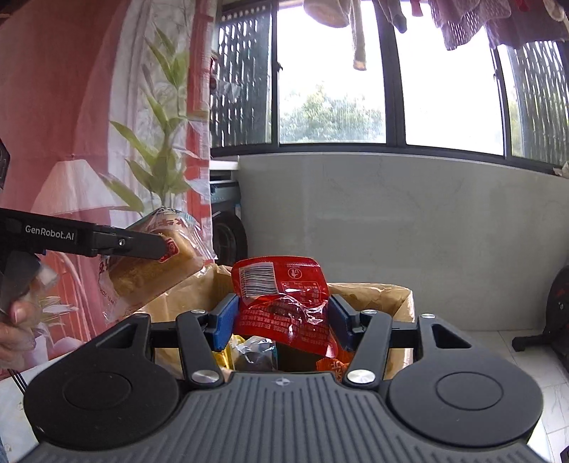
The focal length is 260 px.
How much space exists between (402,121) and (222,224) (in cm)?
116.1

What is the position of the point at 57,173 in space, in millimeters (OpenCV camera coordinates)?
(-493, -135, 414)

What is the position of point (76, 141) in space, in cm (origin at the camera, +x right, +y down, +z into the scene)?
(-47.0, -21.5, 44.3)

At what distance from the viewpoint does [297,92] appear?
1.482 metres

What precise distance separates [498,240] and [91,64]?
6.072 feet

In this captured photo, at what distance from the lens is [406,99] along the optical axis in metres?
1.277

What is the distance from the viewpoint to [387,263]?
1.377 m

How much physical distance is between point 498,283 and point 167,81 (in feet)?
6.002

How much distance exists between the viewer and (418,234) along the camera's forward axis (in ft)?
4.207

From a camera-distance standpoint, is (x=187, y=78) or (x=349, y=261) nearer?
(x=187, y=78)

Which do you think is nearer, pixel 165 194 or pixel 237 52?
pixel 165 194

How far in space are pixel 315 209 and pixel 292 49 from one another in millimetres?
1063

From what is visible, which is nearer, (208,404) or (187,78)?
(208,404)

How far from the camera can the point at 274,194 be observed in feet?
5.014

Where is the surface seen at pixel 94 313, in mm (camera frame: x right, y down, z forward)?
(-478, 197, 530)

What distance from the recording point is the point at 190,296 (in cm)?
36.4

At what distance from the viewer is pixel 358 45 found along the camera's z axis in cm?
94.2

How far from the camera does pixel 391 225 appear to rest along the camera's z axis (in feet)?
4.359

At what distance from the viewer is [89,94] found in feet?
1.449

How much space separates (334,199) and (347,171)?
170mm

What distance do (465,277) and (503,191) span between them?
53.1 cm

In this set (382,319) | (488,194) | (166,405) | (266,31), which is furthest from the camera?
(266,31)

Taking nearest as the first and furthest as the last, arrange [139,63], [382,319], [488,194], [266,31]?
[382,319] < [139,63] < [488,194] < [266,31]
